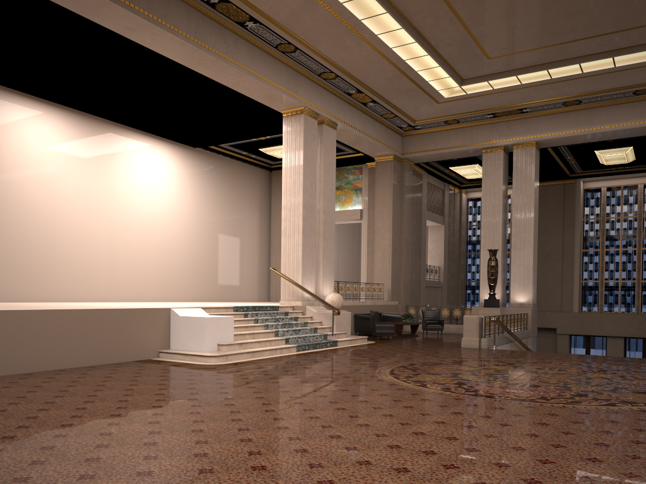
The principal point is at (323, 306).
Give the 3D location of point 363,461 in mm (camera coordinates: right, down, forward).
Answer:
(301, 1173, 4176)

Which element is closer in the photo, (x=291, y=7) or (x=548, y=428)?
(x=548, y=428)

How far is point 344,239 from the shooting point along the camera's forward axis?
28.5 meters

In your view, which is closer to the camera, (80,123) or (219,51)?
(219,51)

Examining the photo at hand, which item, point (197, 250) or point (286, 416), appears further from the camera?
point (197, 250)

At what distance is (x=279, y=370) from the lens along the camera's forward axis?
30.3 ft

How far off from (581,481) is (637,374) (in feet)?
22.0

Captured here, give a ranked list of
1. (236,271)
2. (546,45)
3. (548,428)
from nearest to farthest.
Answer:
(548,428)
(546,45)
(236,271)

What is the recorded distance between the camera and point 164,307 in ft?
37.2

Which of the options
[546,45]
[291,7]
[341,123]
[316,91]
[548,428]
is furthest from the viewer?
[341,123]

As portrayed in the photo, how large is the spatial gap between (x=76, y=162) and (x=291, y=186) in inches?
239

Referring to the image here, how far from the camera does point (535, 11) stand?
12.0 meters

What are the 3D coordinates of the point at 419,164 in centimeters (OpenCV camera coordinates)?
(378, -554, 2172)

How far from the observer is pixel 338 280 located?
1103 inches

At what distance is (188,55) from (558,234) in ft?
58.8

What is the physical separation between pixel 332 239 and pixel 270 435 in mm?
11981

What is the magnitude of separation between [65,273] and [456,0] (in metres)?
11.9

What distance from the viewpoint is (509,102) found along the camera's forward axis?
56.3ft

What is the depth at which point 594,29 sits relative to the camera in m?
12.7

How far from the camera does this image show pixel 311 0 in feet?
37.4

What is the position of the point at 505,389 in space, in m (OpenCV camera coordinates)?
(2.51, 1.15, 7.67)

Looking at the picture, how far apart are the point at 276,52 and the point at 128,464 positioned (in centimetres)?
1217

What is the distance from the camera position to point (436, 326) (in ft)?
60.6
